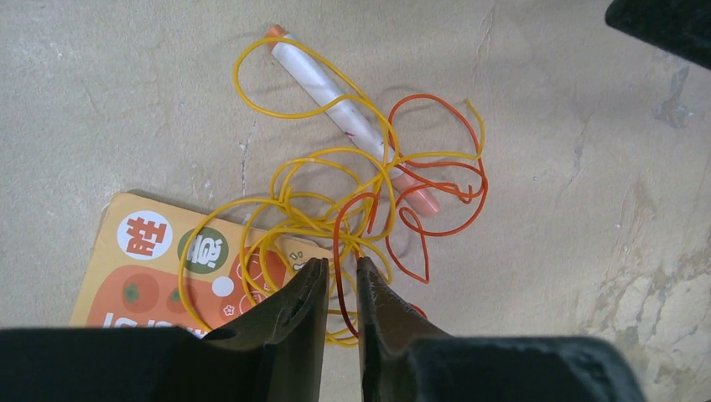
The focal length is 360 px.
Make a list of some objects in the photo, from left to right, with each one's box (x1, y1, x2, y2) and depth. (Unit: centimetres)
1. orange notebook: [70, 193, 332, 338], 15.9 cm
2. yellow wire: [178, 38, 485, 331], 19.4 cm
3. white marker pen: [266, 25, 439, 217], 16.9 cm

